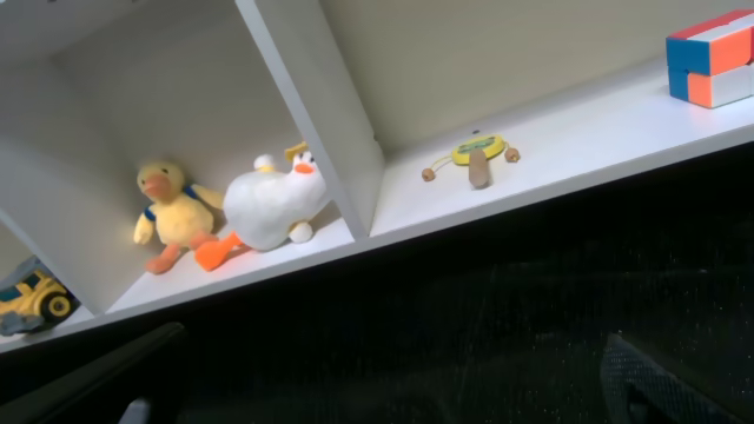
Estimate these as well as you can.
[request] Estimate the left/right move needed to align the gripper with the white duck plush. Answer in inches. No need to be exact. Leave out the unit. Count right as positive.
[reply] -4
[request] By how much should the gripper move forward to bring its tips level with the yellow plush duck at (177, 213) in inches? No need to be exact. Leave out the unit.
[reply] 13
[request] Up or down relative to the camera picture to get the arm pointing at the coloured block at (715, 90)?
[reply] up
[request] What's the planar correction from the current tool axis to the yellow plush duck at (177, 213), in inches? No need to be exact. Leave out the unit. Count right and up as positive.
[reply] (-9, -5)
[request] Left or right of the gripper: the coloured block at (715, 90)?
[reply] right
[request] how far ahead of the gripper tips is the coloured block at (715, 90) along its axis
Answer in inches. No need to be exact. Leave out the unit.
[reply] 8
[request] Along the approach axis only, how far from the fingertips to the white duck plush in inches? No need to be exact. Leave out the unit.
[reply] 9
